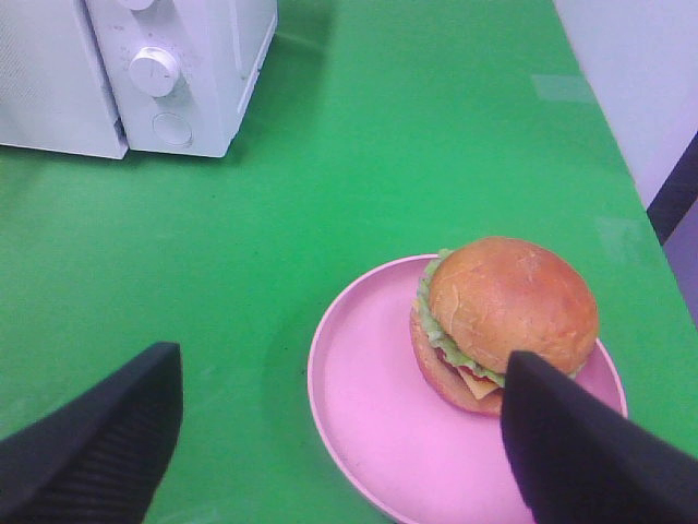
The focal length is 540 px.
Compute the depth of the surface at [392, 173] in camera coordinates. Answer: 0.537 metres
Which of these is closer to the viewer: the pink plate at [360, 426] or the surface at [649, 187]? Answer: the pink plate at [360, 426]
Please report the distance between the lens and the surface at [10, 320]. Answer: 0.409 metres
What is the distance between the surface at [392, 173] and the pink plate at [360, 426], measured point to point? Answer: 0.260 metres
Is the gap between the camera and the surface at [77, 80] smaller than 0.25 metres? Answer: no
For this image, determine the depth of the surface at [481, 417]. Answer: 0.372 metres
